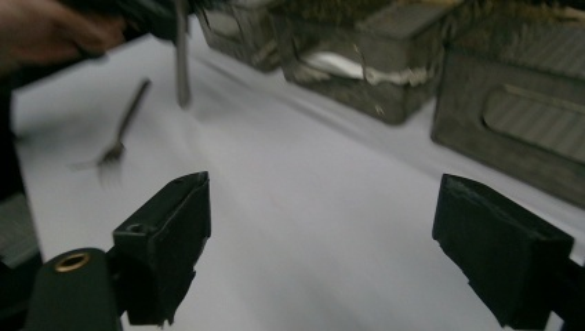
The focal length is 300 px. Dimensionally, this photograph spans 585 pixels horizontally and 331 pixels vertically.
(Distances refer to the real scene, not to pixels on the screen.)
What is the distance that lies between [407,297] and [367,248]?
34 millimetres

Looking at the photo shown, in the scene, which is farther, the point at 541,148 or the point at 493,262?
the point at 541,148

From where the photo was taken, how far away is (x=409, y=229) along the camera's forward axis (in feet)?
0.606

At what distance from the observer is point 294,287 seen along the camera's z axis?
0.175 metres

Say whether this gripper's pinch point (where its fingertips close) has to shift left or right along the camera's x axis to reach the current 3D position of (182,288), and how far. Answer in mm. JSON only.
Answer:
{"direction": "left", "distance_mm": 36}

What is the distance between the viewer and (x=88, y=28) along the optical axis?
21.1cm

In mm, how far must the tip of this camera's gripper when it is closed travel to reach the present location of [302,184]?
115

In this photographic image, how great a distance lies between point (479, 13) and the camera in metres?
0.243

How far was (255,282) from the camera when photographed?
0.182 metres

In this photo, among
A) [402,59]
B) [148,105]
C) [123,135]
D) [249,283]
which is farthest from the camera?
[148,105]

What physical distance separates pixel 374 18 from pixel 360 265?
0.344 m

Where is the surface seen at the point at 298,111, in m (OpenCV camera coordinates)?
(0.007, -0.053, 0.289)

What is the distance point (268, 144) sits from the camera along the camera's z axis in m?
0.265

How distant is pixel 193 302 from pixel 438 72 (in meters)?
0.251

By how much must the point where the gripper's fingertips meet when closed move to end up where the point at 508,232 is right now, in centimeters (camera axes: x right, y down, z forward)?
(3.9, 0.6, -4.6)

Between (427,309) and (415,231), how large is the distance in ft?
0.151

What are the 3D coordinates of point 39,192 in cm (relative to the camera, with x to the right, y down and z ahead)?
(-24.2, 2.5, 28.5)

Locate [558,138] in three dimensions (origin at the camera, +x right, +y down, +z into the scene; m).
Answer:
(0.182, -0.019, 0.203)

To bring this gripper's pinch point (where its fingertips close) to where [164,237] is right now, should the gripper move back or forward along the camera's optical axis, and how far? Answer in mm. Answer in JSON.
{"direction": "back", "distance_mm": 46}

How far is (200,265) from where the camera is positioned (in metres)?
0.198

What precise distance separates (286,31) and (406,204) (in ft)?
0.616

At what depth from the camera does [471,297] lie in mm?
153

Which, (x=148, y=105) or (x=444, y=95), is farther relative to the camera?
(x=148, y=105)

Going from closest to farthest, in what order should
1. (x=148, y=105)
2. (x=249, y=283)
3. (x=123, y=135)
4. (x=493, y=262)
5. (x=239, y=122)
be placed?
(x=493, y=262), (x=249, y=283), (x=239, y=122), (x=123, y=135), (x=148, y=105)

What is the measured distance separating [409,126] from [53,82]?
1.736 ft

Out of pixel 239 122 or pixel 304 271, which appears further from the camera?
pixel 239 122

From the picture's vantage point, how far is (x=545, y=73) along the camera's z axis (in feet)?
0.482
